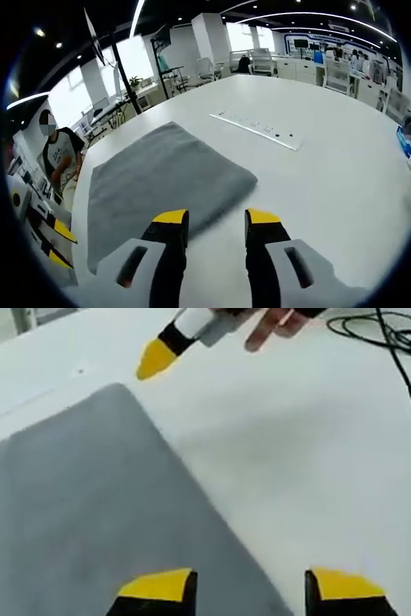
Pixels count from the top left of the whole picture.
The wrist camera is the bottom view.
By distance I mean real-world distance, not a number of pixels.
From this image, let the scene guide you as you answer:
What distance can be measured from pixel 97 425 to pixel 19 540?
6.41 inches

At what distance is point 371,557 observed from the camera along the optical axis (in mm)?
182

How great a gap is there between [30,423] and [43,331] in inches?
23.05

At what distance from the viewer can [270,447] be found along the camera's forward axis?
280 mm

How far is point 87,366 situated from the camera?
48.3 cm

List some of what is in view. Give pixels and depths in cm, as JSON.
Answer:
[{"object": "towel", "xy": [47, 544], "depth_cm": 22.3}]

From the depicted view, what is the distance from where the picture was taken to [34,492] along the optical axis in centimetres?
26.9

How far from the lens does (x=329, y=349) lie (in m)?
0.430

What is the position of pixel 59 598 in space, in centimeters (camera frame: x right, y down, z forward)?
(-11.2, 10.1, 18.8)

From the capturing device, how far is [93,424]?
13.40 inches

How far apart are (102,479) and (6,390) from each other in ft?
1.291

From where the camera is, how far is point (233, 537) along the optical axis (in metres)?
0.213

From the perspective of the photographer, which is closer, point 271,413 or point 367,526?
point 367,526

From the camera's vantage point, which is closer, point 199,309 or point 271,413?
point 199,309

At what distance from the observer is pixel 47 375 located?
49.1cm

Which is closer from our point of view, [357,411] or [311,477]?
[311,477]

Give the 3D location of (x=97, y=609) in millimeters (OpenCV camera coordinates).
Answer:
(-79, 102, 181)

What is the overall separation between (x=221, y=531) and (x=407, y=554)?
141 mm
